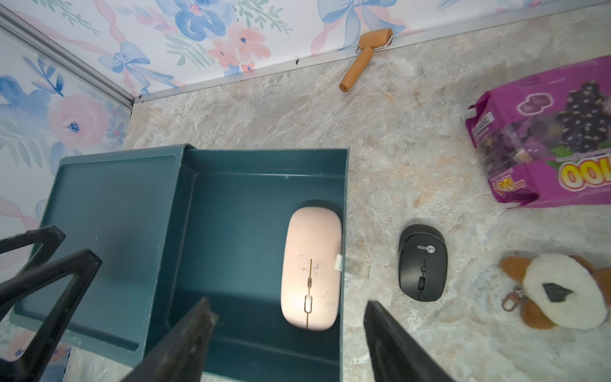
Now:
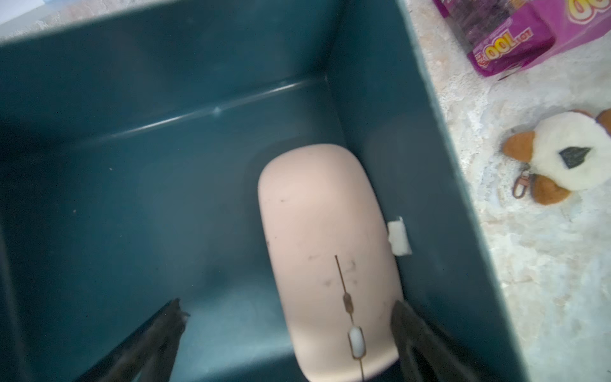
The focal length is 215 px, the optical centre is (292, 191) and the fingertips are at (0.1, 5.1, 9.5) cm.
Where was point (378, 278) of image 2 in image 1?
[327, 277]
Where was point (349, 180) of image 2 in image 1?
[331, 230]
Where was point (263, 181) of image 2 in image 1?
[294, 216]
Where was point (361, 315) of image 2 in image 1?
[314, 290]
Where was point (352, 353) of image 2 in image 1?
[304, 308]
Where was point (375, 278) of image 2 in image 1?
[326, 277]
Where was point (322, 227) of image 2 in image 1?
[310, 245]
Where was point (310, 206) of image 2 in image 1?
[309, 234]
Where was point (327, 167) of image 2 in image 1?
[324, 220]
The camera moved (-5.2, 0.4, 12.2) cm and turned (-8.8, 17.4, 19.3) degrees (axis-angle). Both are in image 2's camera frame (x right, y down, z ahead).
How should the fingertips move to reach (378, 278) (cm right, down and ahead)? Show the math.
Same point in image 1: (327, 277)
Lens distortion: small
With the camera's turn undone = (327, 277) rotated by (8.8, -17.4, -19.3) degrees = (282, 235)
Parallax in x = 282 - 378 = -96 px
Pixels from centre = 282 - 292 = -10 px
Depth = (focal length * move right - pixels from centre * move ahead) / parallax = (215 * (-5.2) - (-10) * 12.2) / (-96) = (-1118 - (-122)) / (-96) = -996 / (-96) = 10.4 cm
Right of the camera ≈ 4.2 cm
Down from the camera ≈ 4.0 cm
From the fingertips = (right, down, depth) - fingertips = (4.2, 4.0, 10.4) - (0.1, 5.1, 9.5) = (4.1, -1.1, 0.9) cm
Would the fingertips close on that exact spot? maybe
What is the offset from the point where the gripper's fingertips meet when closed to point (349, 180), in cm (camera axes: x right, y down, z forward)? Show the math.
Same point in image 1: (331, 230)
Lens distortion: small
With the camera's turn undone = (331, 230) rotated by (8.8, -17.4, -19.3) degrees = (271, 193)
Parallax in x = 271 - 349 = -78 px
Pixels from centre = 271 - 292 = -21 px
Depth = (focal length * move right - pixels from centre * move ahead) / parallax = (215 * (-5.2) - (-21) * 12.2) / (-78) = (-1118 - (-256.2)) / (-78) = -861.8 / (-78) = 11.0 cm
Right of the camera = (x - centre x) * depth / focal length = (349 - 292) * 11.0 / 215 = 2.9 cm
Down from the camera = (y - centre y) * depth / focal length = (180 - 191) * 11.0 / 215 = -0.6 cm
From the fingertips = (right, down, depth) - fingertips = (2.9, -0.6, 11.0) - (0.1, 5.1, 9.5) = (2.8, -5.7, 1.5) cm
Would the fingertips close on that exact spot? no
